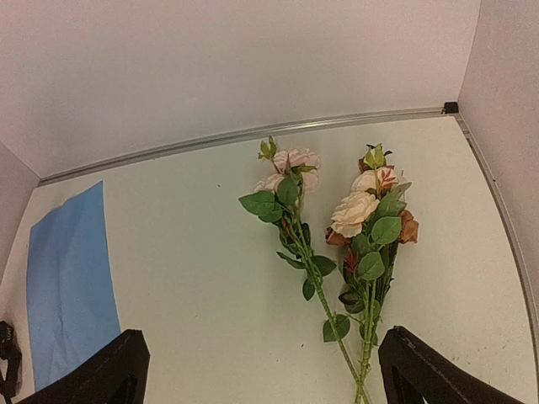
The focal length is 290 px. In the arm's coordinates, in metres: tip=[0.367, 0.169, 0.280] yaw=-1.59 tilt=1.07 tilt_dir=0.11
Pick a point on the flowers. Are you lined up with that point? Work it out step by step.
Flowers: at (337, 227)
Where the gripper would land if lowered straight down: (318, 364)
Gap right in the image ≈ 0.040 m
Gap up in the image ≈ 0.163 m
Image right, in the arm's axes = (cos(yaw), sin(yaw)) = (cos(-1.59), sin(-1.59)) = (-0.019, -1.000)
Image up, in the arm's axes = (-sin(yaw), cos(yaw)) = (1.000, -0.019)
Move = gap right · image right + gap up · image up = 0.040 · (-0.019, -1.000) + 0.163 · (1.000, -0.019) = (0.162, -0.043) m
Goal = tip + move = (0.367, 0.169) + (0.162, -0.043) = (0.529, 0.126) m
Distance to move = √(0.162² + (-0.043)²) = 0.168 m
Lined up (within 0.02 m)? 0.168 ≥ 0.02, so no
